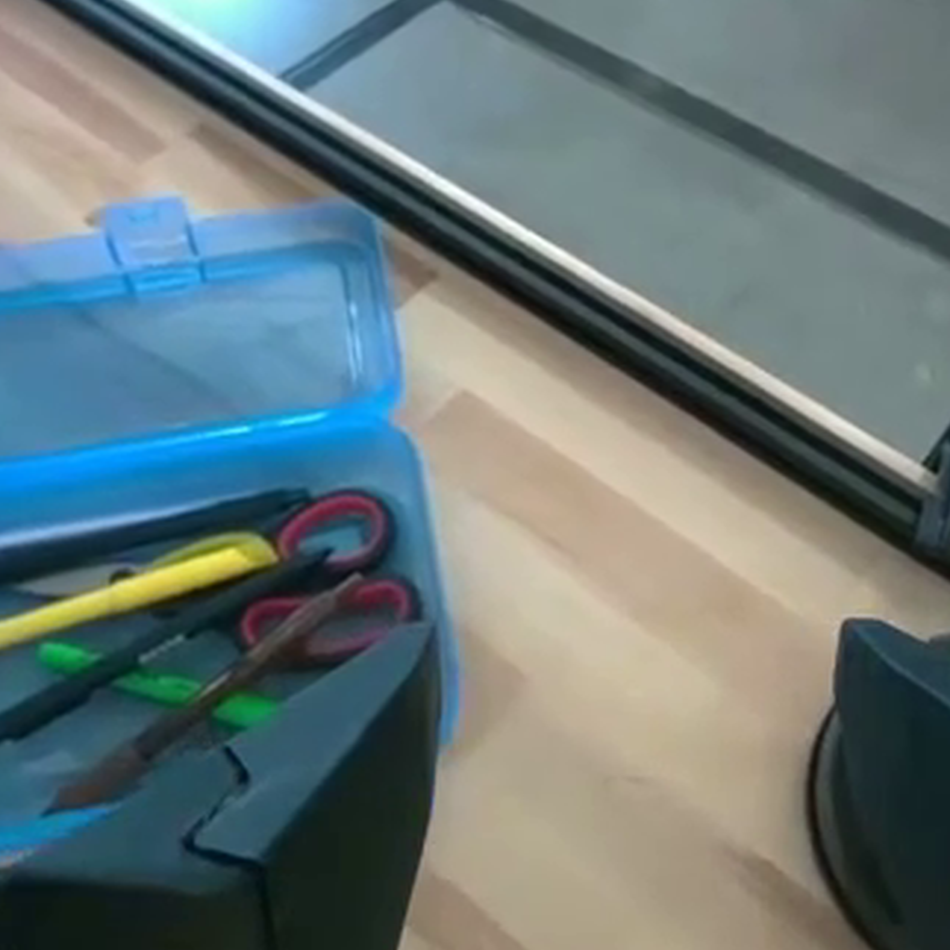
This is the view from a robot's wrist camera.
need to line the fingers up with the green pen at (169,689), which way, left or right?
left
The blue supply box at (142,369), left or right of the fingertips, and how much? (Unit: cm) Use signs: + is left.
20.8
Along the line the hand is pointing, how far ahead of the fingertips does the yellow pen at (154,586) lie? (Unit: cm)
23.5
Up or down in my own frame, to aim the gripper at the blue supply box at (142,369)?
down
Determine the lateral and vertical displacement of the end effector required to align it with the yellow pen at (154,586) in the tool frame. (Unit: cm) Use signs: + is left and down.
(17.1, 9.9)
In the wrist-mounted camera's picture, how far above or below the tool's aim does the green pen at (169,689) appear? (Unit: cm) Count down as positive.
13.2
